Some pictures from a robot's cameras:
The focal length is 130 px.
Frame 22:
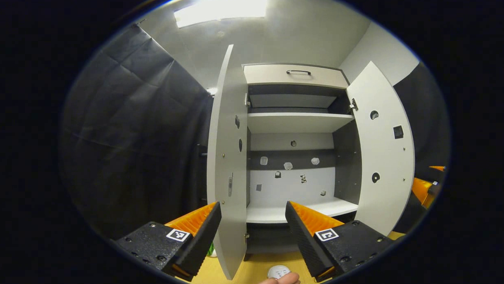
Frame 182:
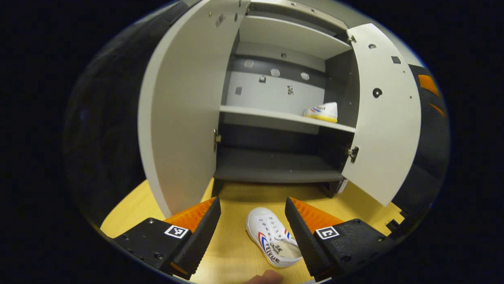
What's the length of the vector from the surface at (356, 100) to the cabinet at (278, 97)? 35.9 cm
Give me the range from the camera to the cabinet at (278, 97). 58.7 cm
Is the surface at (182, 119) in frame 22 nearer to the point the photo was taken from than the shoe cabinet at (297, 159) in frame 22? no
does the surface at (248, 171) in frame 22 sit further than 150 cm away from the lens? no
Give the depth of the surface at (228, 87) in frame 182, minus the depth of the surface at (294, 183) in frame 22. -12.5 cm
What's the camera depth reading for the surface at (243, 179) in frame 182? 33.5 cm
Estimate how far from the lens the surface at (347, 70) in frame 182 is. 35.4 cm
